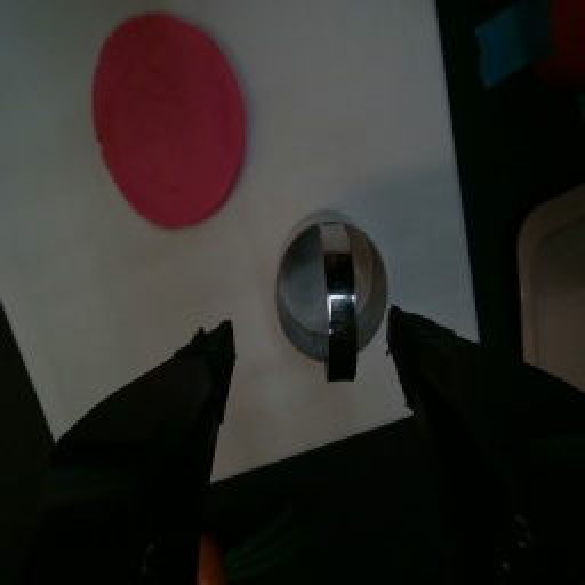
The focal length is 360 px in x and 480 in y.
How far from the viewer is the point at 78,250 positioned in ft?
0.675

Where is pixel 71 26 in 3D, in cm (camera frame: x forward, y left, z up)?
(18.2, 11.2, 10.3)

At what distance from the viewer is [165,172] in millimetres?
192

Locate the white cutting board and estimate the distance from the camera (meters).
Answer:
(298,69), 0.188 meters

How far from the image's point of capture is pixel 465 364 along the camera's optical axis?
9.6 cm

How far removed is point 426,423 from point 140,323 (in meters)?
0.168

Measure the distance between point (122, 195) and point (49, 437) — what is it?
13.1 centimetres

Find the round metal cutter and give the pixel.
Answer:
(339, 291)

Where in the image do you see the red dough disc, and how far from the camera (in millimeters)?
[167,119], 187 millimeters

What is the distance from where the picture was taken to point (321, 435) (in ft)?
0.760

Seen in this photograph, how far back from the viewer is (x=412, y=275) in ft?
0.693

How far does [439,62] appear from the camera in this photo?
0.188 meters

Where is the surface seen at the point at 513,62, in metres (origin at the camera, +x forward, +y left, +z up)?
(0.189, -0.119, 0.092)

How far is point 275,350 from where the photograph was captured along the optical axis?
0.219 m

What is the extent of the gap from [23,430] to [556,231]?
1.116 feet

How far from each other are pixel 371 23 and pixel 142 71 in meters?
0.120

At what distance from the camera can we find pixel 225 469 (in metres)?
0.236
